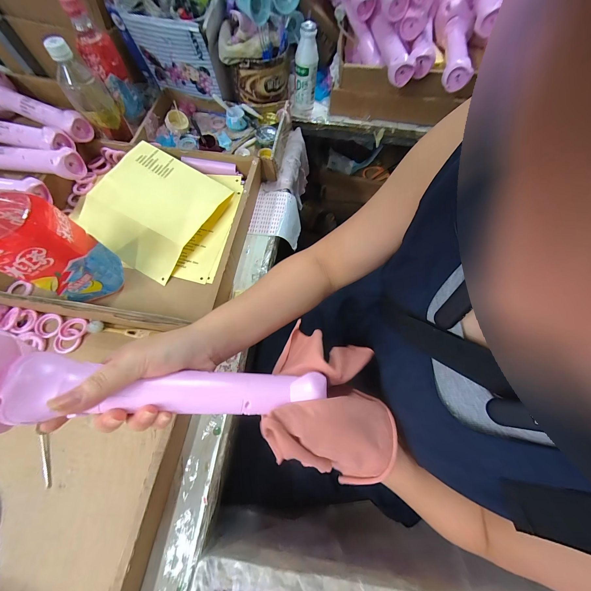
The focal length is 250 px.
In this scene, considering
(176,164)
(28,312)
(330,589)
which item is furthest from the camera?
(176,164)

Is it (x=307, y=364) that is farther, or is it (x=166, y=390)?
(x=307, y=364)

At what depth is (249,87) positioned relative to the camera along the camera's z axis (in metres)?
0.547

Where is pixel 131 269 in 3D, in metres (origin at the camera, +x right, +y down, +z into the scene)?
(-0.283, -0.045, 0.436)

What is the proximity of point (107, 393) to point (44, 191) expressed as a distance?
0.437 metres

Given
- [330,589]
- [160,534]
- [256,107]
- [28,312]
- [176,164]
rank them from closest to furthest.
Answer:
[330,589]
[160,534]
[28,312]
[176,164]
[256,107]

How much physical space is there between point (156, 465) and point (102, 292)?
27.3 cm

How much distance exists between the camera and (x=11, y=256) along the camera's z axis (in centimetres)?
28.3

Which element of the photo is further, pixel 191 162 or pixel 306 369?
pixel 191 162

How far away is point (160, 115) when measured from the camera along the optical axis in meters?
0.539

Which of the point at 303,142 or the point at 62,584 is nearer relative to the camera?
the point at 62,584

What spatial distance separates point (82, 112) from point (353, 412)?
670 mm

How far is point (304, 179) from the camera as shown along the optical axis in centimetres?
68.6

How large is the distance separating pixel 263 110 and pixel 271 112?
0.020 m

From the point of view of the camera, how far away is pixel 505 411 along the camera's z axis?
173 mm

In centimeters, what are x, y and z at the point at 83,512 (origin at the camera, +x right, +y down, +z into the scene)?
(-25.7, 26.3, 30.5)

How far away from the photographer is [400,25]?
1.649 feet

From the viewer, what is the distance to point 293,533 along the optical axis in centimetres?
38.5

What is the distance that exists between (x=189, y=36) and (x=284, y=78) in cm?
19.3

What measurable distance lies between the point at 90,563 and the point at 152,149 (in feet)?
2.007

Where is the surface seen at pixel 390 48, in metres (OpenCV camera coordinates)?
(0.194, -0.506, 0.516)

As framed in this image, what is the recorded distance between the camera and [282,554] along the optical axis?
303mm

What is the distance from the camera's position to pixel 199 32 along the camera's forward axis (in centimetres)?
44.6
